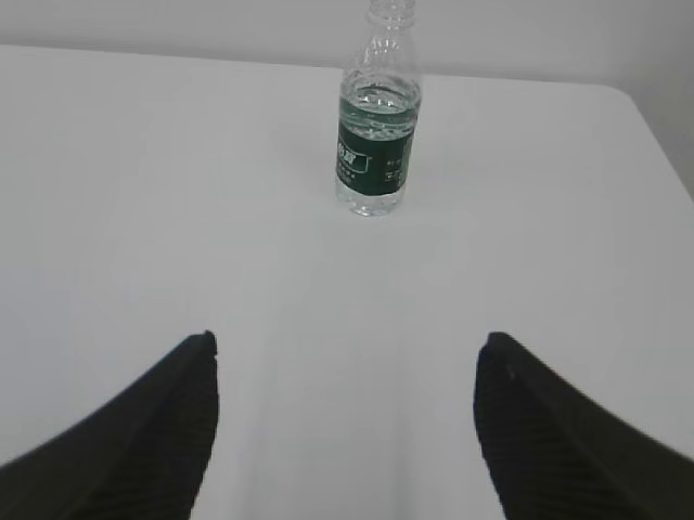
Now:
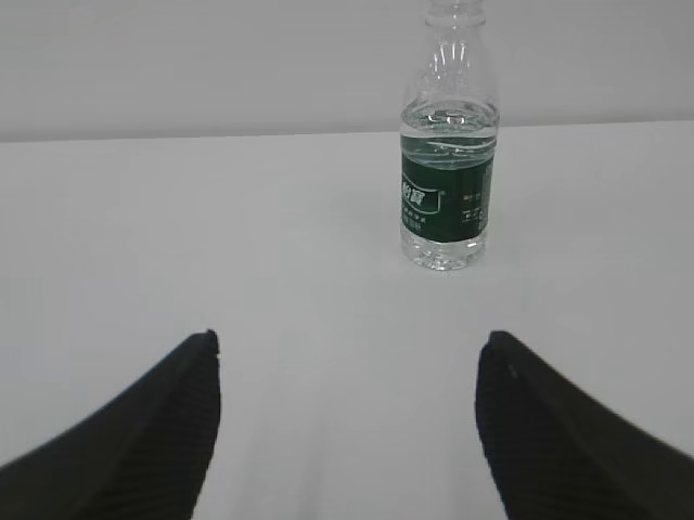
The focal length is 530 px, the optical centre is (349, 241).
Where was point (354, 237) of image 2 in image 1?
[295, 179]
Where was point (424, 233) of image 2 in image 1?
[354, 186]
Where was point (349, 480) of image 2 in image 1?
[283, 379]
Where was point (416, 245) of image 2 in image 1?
[347, 193]
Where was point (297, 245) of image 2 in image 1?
[246, 183]
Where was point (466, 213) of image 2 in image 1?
[389, 174]
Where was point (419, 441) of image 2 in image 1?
[335, 353]
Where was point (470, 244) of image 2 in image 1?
[390, 195]
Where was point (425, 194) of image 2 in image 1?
[356, 157]
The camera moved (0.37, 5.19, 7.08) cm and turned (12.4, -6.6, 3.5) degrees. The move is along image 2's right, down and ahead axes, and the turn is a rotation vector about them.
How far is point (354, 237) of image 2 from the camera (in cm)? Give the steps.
Match in image 1: (295, 179)
Lens distortion: small
With the camera's turn undone = (295, 179) rotated by (-12.4, 6.6, -3.5) degrees = (356, 296)
Shift in y = 296 − 237 = 59 px
Pixels from centre = 296 − 241 = 55 px
Depth = (focal length × move down − pixels from centre × move ahead) ÷ shift = (530 × 5.19 − 55 × 7.08) ÷ 59 = (2750.7 − 389.4) ÷ 59 = 2361.3 ÷ 59 = 40.0 cm
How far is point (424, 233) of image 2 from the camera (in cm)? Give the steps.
Match in image 1: (354, 186)
Lens distortion: small
With the camera's turn undone = (354, 186) rotated by (-12.4, 6.6, -3.5) degrees = (416, 299)
Shift in y = 299 − 233 = 66 px
Pixels from centre = 299 − 241 = 58 px
Depth = (focal length × move down − pixels from centre × move ahead) ÷ shift = (530 × 5.19 − 58 × 7.08) ÷ 66 = (2750.7 − 410.64) ÷ 66 = 2340.06 ÷ 66 = 35.5 cm
